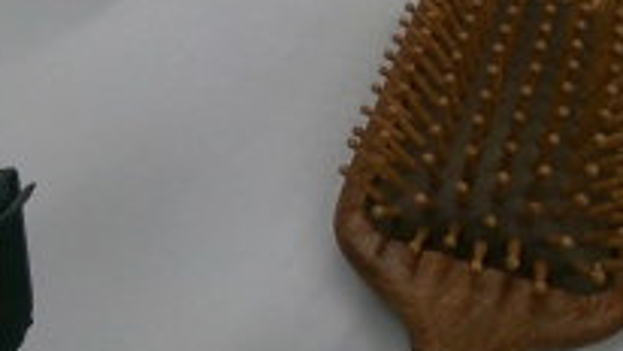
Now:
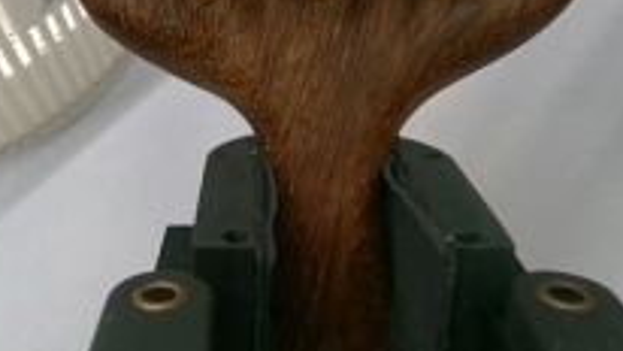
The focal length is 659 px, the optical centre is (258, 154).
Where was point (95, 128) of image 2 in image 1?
out of view
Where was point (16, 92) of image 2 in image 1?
out of view
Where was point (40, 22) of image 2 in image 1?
out of view
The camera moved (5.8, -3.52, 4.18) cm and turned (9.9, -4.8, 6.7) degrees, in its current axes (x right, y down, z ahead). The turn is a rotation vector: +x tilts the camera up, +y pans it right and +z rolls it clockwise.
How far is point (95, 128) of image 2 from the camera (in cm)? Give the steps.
In image 1: out of view, so can't triangulate
Estimated depth: about 26.3 cm
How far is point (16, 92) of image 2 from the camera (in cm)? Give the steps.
In image 1: out of view, so can't triangulate
Estimated depth: about 25.0 cm
